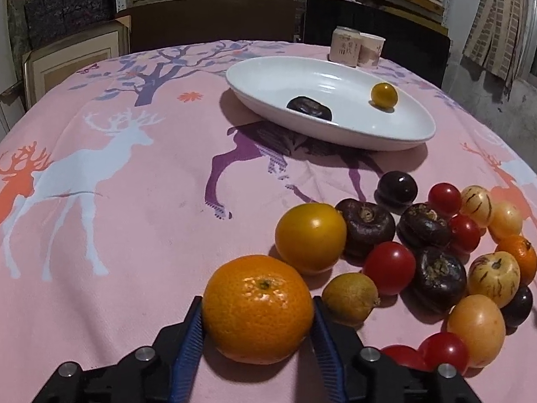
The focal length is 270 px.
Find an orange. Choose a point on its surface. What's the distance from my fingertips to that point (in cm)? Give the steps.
Where the fingertips would meet: pixel (255, 307), depth: about 13.1 cm
Orange: pixel (256, 303), depth: about 9.6 cm
Forward = object depth - fingertip depth = 9.6 - 13.1 = -3.5 cm
Right of the fingertips: about 0.0 cm
Down from the fingertips: about -1.1 cm
Straight-line distance = sqrt(forward^2 + right^2 + down^2) = sqrt((-3.5)^2 + 0.0^2 + (-1.1)^2) = 3.7 cm
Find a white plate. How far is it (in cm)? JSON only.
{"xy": [264, 82], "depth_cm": 31.2}
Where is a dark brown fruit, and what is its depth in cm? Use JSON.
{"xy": [421, 226], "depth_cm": 15.4}
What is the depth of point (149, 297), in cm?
12.9
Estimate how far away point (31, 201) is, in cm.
17.1
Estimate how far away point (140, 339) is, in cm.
11.4
